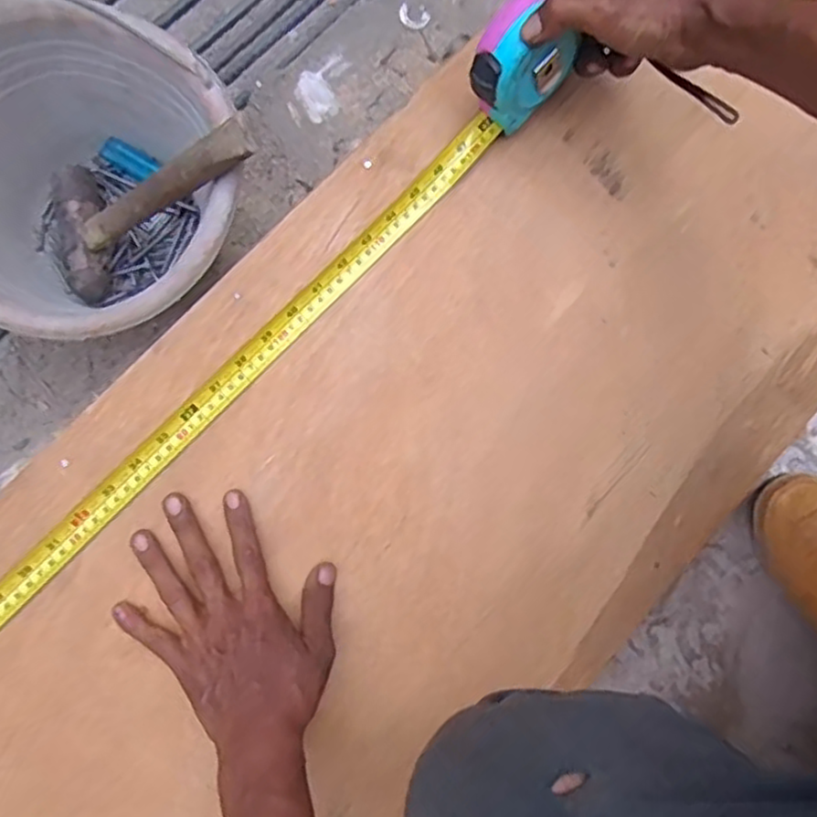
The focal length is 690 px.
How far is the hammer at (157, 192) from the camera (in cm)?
55.9
